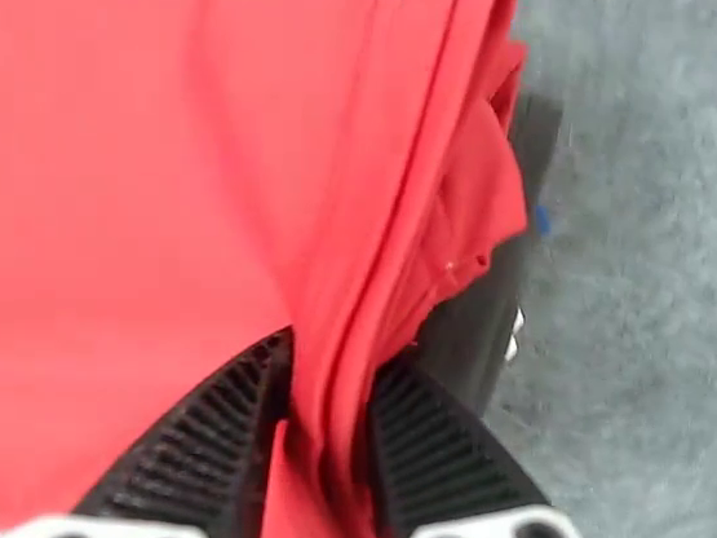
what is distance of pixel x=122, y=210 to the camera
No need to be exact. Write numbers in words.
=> Two hundred two millimetres
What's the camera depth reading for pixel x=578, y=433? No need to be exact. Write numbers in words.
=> Two hundred forty-seven millimetres
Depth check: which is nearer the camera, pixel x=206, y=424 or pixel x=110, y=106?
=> Pixel x=206, y=424
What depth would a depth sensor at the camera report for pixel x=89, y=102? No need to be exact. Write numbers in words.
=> Two hundred four millimetres
